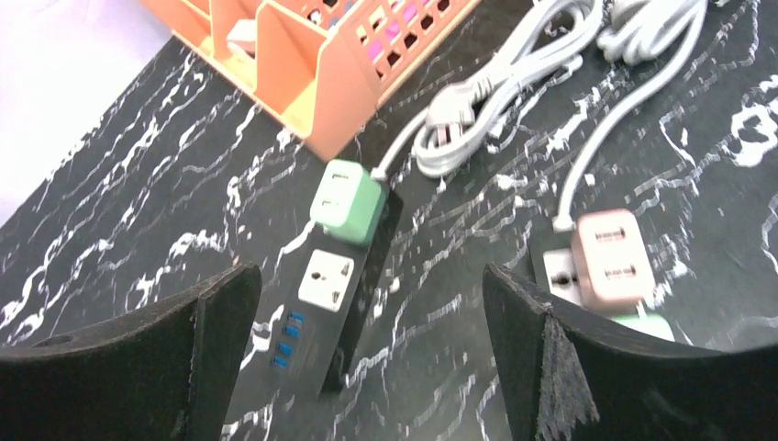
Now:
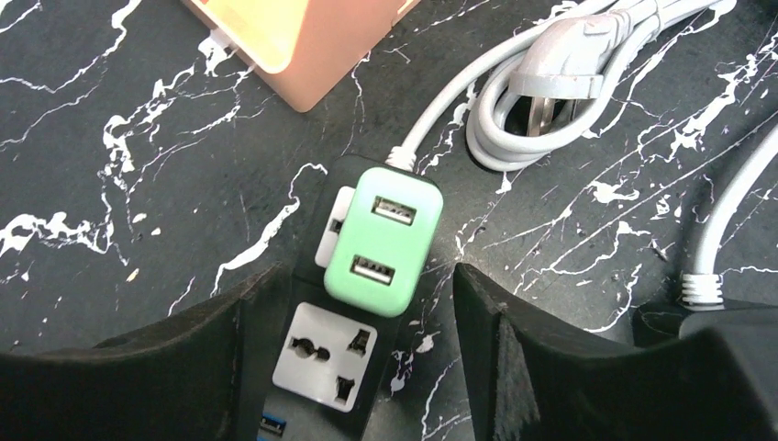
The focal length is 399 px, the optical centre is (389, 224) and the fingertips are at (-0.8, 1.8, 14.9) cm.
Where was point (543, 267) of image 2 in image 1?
[466, 229]
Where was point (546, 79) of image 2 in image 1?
[435, 116]
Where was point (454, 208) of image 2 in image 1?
[412, 202]
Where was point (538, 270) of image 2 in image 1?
[463, 231]
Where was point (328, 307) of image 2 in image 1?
[328, 249]
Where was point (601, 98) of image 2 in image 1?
[480, 122]
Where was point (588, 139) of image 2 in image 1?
[493, 152]
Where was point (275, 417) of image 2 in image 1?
[299, 315]
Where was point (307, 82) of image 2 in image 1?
[326, 142]
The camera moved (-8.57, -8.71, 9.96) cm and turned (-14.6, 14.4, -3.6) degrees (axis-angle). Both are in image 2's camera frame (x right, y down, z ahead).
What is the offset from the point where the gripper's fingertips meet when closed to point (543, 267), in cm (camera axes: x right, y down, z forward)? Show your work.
In image 1: (466, 229)
Lens distortion: small
With the camera's turn undone = (466, 229) rotated by (14.6, -14.4, 3.6) degrees = (368, 127)
Shift in x = 368 - 543 = -175 px
Pixels from centre = 368 - 389 = -21 px
Depth = (focal length * move right - pixels from centre * move ahead) / shift = (399 * (-8.57) - (-21) * 9.96) / (-175) = (-3419.43 - (-209.16)) / (-175) = -3210.27 / (-175) = 18.3 cm
Right of the camera = (x - centre x) * depth / focal length = (543 - 389) * 18.3 / 399 = 7.1 cm
Down from the camera = (y - centre y) * depth / focal length = (267 - 224) * 18.3 / 399 = 2.0 cm
From the fingertips = (right, down, depth) - fingertips = (7.1, 2.0, 18.3) - (-0.8, 1.8, 14.9) = (7.9, 0.2, 3.4) cm
Is that point where the fingertips would close? no
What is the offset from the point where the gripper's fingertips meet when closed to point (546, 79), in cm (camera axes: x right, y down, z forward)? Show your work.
In image 1: (435, 116)
Lens distortion: small
With the camera's turn undone = (435, 116) rotated by (14.6, -14.4, 3.6) degrees = (344, -4)
Shift in x = 344 - 546 = -202 px
Pixels from centre = 344 - 389 = -45 px
Depth = (focal length * move right - pixels from centre * move ahead) / shift = (399 * (-8.57) - (-45) * 9.96) / (-202) = (-3419.43 - (-448.2)) / (-202) = -2971.23 / (-202) = 14.7 cm
Right of the camera = (x - centre x) * depth / focal length = (546 - 389) * 14.7 / 399 = 5.8 cm
Down from the camera = (y - centre y) * depth / focal length = (79 - 224) * 14.7 / 399 = -5.3 cm
From the fingertips = (right, down, depth) - fingertips = (5.8, -5.3, 14.7) - (-0.8, 1.8, 14.9) = (6.6, -7.1, -0.2) cm
Is that point where the fingertips would close? no
